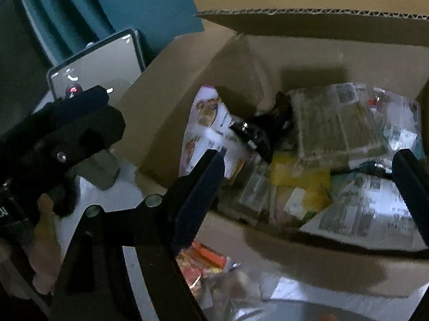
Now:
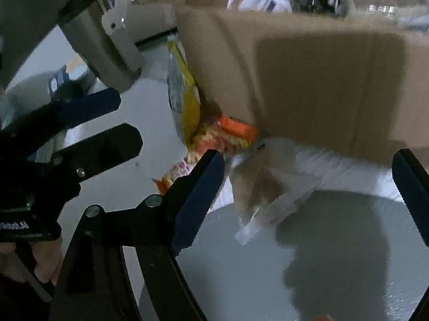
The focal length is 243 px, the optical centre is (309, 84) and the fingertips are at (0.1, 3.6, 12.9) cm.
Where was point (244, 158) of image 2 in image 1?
[218, 277]
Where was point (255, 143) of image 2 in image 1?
[226, 267]
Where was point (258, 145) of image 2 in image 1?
[229, 268]
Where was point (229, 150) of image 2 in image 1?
[205, 274]
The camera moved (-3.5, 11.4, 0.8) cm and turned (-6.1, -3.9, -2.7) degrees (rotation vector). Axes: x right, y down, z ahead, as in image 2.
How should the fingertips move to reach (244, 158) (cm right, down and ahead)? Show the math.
Match in image 1: (218, 277)
Lens distortion: too large to triangulate
Estimated depth ~ 19.9 cm
Right of the camera ~ -5.6 cm
Down from the camera ~ 6.4 cm
From the fingertips = (right, down, depth) - fingertips = (-5.6, 6.4, 19.9) - (0.1, 3.6, 12.9) = (-5.7, 2.8, 7.0) cm
Is that point where the fingertips would close? no
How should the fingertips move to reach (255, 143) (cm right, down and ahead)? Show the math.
Match in image 1: (226, 267)
Lens distortion: too large to triangulate
Estimated depth ~ 21.0 cm
Right of the camera ~ -4.8 cm
Down from the camera ~ 5.3 cm
From the fingertips = (right, down, depth) - fingertips = (-4.8, 5.3, 21.0) - (0.1, 3.6, 12.9) = (-4.9, 1.7, 8.1) cm
Is that point where the fingertips would close? no
